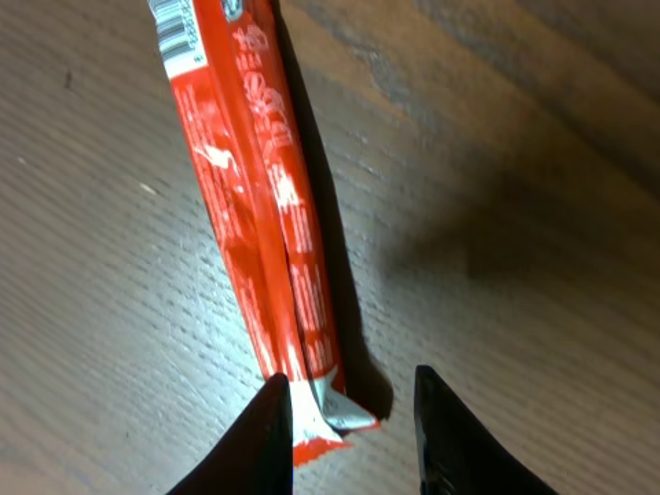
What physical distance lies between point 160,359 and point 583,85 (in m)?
0.14

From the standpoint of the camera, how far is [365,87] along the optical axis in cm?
11.2

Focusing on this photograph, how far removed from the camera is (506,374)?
0.400 feet

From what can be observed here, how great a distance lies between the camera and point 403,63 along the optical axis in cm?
10.8

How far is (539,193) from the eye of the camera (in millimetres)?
108

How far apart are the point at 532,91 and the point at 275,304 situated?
3.23 inches

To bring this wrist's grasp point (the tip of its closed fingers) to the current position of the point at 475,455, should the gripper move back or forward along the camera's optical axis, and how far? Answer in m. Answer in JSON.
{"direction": "back", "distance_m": 0.033}

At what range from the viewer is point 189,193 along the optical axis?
0.13 meters

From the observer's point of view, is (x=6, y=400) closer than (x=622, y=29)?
No

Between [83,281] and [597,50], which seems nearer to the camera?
[597,50]

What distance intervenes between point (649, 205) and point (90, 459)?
0.656 feet

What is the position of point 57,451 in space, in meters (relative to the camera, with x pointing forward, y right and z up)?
(0.172, -0.104, -0.078)

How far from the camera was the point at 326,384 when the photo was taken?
12.1 cm

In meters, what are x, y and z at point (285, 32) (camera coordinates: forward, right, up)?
(0.113, -0.011, 0.055)

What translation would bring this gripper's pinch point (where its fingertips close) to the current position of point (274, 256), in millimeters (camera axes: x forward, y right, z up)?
(22, -17, 32)

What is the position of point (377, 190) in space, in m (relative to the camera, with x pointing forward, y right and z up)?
(0.118, 0.013, 0.015)

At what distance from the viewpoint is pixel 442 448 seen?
0.235 feet

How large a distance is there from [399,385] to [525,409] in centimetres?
3.6

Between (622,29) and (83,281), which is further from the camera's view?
(83,281)

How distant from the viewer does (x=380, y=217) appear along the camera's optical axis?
0.12m

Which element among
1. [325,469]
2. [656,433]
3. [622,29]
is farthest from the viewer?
[325,469]

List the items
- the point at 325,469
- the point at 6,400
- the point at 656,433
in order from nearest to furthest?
the point at 656,433 → the point at 325,469 → the point at 6,400

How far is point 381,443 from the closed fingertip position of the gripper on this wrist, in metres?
0.05

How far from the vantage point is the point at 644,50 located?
0.10 metres

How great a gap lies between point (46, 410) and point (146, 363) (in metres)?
0.05

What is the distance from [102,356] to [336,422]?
0.283ft

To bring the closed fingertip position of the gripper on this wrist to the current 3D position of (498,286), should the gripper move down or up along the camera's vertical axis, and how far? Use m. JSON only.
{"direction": "up", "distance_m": 0.024}
